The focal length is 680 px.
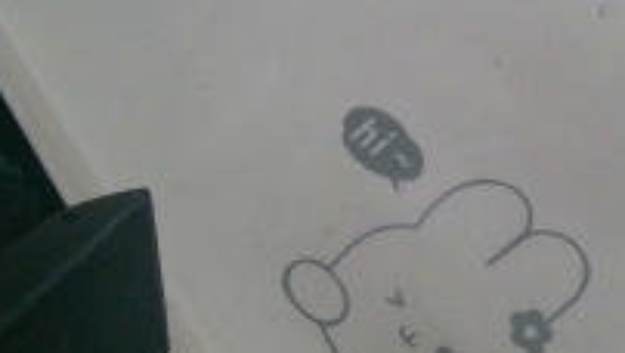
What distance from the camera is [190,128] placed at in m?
0.225

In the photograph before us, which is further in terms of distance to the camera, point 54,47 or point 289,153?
point 54,47

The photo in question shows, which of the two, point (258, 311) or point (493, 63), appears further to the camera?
point (493, 63)

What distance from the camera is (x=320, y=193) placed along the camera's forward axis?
205 millimetres

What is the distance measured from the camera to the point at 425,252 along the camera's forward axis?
0.190 m

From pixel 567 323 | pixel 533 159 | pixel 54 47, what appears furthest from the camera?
pixel 54 47

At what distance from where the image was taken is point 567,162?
0.197 m

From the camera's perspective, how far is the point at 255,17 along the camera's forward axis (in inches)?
9.72

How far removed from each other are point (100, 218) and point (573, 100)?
16.7cm

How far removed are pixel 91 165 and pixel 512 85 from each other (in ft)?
0.445

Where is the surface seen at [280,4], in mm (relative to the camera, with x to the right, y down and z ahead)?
(-11, -62, 248)

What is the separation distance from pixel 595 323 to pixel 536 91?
7.9 cm

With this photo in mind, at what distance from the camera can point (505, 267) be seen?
183 mm

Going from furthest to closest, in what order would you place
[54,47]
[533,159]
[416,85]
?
[54,47] → [416,85] → [533,159]

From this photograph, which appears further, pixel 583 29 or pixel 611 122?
pixel 583 29

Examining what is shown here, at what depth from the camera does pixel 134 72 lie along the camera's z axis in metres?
0.241

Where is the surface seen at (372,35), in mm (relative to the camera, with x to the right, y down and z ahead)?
(22, -49, 234)

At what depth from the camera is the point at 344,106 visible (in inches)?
8.66

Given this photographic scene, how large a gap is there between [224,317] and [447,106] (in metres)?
0.094

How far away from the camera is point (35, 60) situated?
9.83 inches

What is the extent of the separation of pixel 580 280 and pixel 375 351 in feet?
0.195

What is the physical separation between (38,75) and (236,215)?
0.093 metres

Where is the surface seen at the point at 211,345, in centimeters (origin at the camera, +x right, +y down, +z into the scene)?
(-2.6, 4.5, 18.6)
